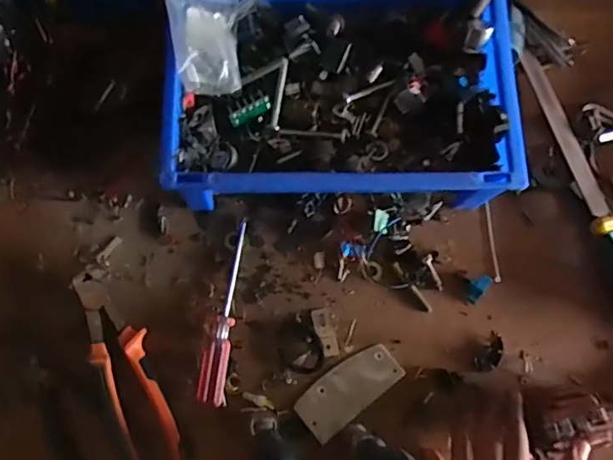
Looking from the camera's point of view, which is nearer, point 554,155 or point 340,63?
point 340,63

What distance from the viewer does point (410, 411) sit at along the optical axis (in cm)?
49.9

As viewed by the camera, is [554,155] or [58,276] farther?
[554,155]

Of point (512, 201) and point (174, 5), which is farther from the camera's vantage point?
point (512, 201)

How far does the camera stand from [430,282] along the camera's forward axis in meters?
0.52

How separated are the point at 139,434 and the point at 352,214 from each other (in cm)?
28.1

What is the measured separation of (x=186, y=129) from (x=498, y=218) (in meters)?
0.31

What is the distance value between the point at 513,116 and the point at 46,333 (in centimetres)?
45.6

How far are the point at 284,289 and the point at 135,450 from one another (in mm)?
193

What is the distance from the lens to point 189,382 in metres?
0.49

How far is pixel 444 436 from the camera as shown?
492mm

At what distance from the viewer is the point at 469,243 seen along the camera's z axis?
21.19 inches

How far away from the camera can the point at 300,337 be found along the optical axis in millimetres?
509

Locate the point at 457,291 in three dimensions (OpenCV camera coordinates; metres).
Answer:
(0.144, 0.059, 0.527)

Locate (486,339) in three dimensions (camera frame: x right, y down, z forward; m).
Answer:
(0.168, 0.103, 0.518)

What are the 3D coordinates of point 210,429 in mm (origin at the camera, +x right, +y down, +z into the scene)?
(-86, 176, 474)

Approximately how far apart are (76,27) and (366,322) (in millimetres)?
399

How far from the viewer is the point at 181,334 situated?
0.50 metres

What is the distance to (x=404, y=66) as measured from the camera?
0.51 metres

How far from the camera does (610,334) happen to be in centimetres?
52.4

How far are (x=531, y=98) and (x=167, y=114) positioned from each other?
14.39 inches
